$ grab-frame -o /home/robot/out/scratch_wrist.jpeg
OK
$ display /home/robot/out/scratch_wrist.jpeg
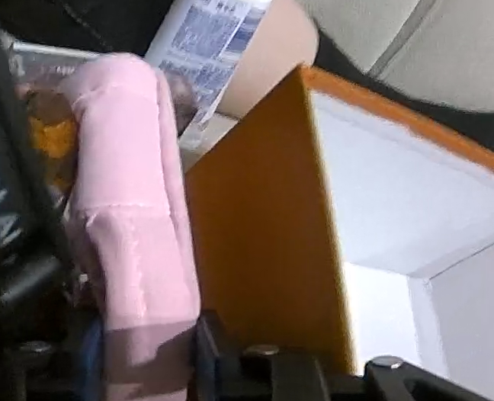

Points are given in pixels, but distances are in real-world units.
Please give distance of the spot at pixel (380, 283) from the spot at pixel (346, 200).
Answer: 0.093 meters
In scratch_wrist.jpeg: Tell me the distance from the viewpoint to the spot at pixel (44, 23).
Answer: 0.256 meters
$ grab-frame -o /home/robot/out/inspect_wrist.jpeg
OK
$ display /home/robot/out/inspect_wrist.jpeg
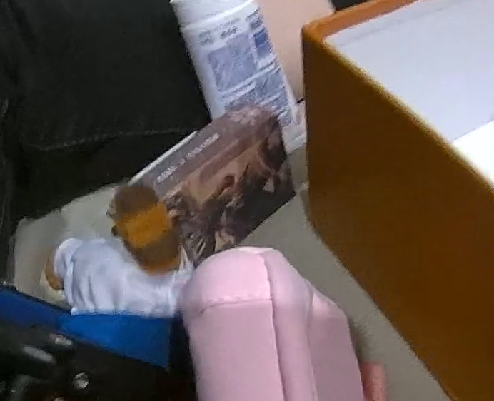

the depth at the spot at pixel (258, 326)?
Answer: 0.138 meters
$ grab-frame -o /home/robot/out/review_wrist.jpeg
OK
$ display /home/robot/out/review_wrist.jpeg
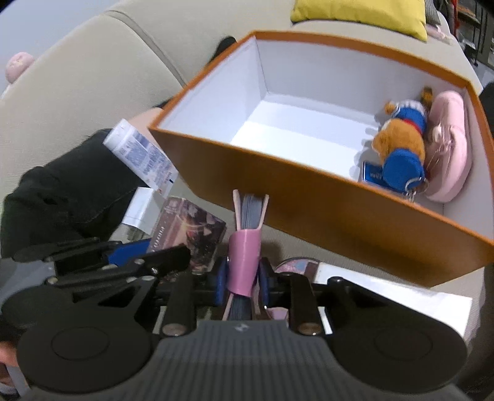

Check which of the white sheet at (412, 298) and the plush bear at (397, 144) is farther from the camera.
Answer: The plush bear
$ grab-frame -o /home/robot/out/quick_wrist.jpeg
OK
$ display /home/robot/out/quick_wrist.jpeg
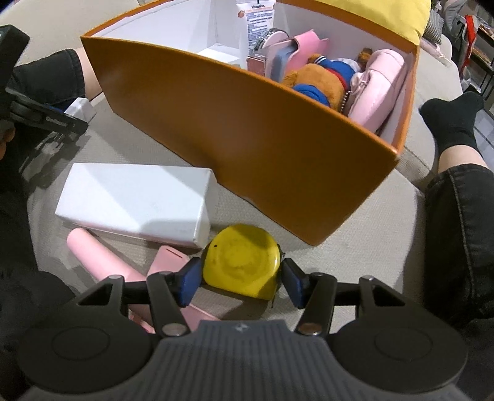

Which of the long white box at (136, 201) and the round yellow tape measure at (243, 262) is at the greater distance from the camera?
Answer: The long white box
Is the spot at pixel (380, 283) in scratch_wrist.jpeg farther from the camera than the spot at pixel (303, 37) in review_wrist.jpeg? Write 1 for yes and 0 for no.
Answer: 1
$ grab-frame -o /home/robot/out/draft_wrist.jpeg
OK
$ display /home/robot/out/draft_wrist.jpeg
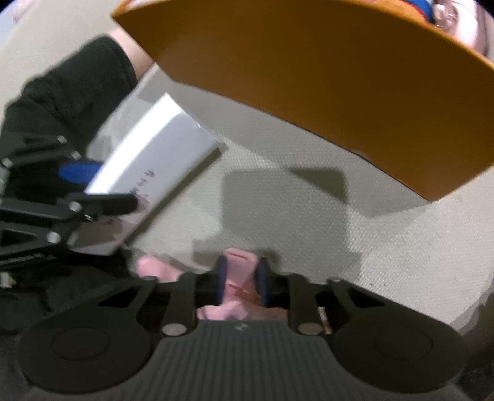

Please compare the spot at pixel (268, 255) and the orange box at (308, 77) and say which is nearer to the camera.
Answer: The orange box at (308, 77)
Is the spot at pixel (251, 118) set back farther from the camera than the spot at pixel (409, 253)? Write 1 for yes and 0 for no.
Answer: 1
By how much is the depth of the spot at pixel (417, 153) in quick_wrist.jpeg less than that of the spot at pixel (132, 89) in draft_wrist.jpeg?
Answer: 0.038 meters
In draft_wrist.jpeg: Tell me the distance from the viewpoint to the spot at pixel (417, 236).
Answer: 0.124 meters
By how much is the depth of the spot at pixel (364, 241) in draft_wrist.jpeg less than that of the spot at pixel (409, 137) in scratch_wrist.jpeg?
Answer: 0.085 meters
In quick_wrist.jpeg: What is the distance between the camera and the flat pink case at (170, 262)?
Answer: 0.167 meters
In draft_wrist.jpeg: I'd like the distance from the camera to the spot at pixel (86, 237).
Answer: 0.143 meters
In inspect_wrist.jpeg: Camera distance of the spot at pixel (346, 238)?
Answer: 0.241 meters
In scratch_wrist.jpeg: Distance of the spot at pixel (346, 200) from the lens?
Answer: 0.264 meters
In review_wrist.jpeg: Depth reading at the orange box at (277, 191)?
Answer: 0.165 meters
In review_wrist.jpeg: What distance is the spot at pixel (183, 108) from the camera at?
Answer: 0.206 meters
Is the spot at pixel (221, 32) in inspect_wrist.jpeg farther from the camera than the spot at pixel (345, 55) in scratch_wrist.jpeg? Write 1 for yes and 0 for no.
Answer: 0
